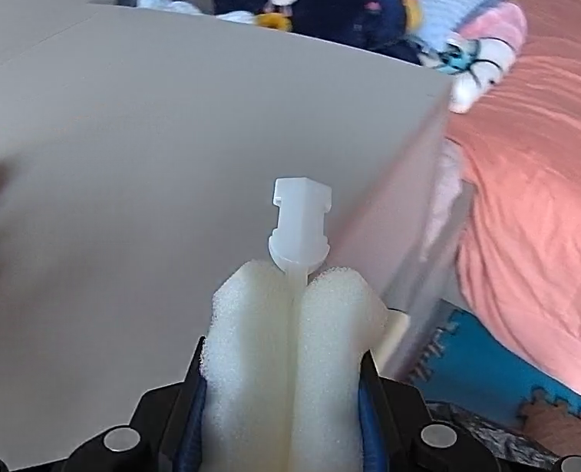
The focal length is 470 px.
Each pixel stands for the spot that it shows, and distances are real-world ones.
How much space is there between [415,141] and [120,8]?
0.415 m

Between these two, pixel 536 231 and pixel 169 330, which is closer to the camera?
pixel 169 330

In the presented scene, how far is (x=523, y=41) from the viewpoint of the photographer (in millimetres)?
906

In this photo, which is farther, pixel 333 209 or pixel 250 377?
pixel 333 209

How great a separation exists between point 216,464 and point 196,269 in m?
0.151

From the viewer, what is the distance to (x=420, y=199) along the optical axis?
39.3 centimetres

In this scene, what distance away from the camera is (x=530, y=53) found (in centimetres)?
93.1

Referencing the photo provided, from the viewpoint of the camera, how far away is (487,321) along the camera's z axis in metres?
0.848

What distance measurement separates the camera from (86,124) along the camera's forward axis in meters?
0.329

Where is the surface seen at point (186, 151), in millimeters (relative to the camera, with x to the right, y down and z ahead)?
(-66, -54, 295)

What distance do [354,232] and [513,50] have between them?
816 mm

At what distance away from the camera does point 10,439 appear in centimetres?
17.0

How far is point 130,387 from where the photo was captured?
0.189 metres

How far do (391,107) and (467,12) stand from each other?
66.1 cm

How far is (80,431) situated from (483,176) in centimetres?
69.2

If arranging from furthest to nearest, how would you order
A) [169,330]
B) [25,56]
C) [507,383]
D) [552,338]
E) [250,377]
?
[507,383]
[552,338]
[25,56]
[169,330]
[250,377]

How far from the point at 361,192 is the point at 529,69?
0.847m

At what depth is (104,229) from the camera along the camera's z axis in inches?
9.94

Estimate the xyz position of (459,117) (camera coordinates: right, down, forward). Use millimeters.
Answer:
(288, -202, 751)

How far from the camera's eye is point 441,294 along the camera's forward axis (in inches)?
34.41

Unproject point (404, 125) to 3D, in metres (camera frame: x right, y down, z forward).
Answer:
(0.076, -0.073, 0.301)

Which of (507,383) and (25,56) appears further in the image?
(507,383)

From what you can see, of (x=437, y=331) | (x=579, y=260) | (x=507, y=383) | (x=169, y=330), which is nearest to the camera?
(x=169, y=330)
